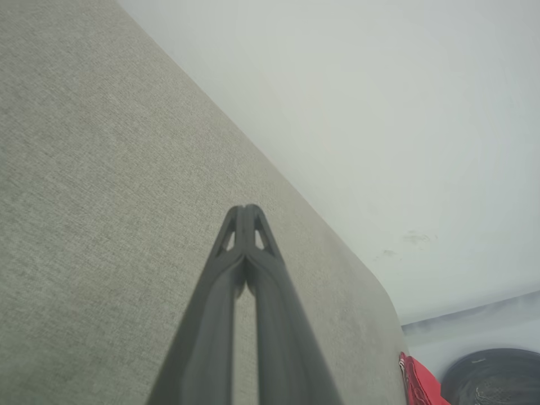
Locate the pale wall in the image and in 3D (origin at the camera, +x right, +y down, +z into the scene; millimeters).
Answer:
[404,112], at (298, -201, 618)

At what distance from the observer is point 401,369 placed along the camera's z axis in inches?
20.04

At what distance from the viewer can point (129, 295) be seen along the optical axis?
179mm

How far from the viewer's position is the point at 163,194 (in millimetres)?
240

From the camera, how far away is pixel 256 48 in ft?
1.78

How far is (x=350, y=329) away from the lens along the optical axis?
405mm

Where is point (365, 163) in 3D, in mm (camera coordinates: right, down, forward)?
(239, -98, 707)

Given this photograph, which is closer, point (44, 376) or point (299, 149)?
point (44, 376)

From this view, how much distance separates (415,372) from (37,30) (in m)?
0.70

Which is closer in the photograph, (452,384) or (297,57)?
(297,57)

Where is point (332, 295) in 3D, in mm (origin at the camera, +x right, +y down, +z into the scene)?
(89, 134, 408)

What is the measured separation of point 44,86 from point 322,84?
1.661 feet

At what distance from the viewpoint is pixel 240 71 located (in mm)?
571

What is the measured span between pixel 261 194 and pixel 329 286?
172mm

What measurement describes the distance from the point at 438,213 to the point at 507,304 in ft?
1.90

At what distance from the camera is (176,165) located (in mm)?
269

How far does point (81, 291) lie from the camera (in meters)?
0.16

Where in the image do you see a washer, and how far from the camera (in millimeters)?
(517, 376), 875 millimeters

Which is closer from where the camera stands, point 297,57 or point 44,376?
point 44,376
